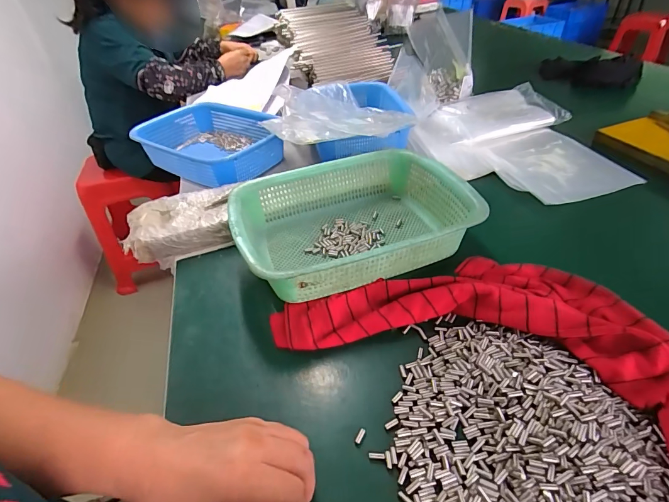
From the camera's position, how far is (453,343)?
15.05 inches

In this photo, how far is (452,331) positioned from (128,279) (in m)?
1.509

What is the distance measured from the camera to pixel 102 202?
1.329 m

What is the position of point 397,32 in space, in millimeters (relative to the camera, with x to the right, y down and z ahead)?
(258, -891, 1499)

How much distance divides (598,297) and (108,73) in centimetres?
125.8

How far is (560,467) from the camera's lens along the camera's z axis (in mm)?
281

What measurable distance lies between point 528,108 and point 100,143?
4.207 ft

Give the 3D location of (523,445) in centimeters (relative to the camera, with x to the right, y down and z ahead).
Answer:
(15.2, 15.7, 29.7)

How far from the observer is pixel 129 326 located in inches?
57.37

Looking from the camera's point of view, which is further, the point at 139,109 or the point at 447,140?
the point at 139,109

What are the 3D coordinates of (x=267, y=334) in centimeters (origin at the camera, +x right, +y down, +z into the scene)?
(-7.8, 9.8, 43.1)

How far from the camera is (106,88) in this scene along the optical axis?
3.598 feet

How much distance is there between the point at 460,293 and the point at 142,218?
1.493 ft

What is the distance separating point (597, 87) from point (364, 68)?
591 millimetres

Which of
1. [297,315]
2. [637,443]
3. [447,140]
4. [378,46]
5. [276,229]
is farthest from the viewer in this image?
[378,46]

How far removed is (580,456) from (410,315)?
0.181 m

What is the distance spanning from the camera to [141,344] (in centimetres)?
142.3

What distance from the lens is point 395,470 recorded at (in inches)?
11.84

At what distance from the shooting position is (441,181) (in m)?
0.510

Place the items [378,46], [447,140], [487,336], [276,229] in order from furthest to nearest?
[378,46] > [447,140] > [276,229] > [487,336]

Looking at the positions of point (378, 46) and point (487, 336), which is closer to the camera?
point (487, 336)

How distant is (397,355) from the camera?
0.383 m

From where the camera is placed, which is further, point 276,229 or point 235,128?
point 235,128
